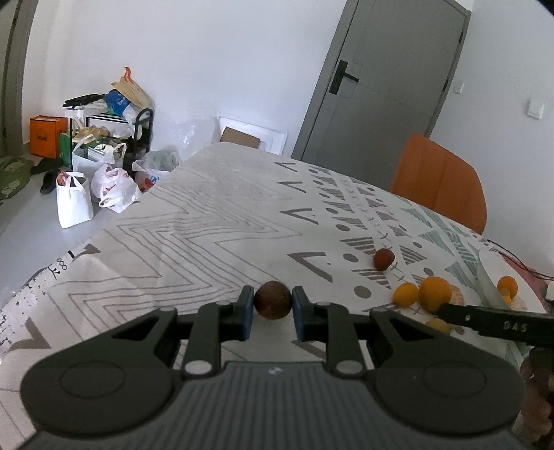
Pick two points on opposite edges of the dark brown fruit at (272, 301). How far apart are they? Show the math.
Real size ≈ 2.3 cm
Opposite edges: (272, 280), (272, 320)
Size in the image = 320 - 280 = 40 px
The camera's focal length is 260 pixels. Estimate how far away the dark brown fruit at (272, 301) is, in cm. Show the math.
Distance = focal length * real size / size in the image = 260 * 2.3 / 40 = 14.9 cm
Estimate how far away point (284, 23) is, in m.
1.194
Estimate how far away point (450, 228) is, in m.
0.478
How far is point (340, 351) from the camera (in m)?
0.067
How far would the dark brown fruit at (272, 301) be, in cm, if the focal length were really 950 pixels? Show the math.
Distance = focal length * real size / size in the image = 950 * 2.3 / 40 = 54.6 cm
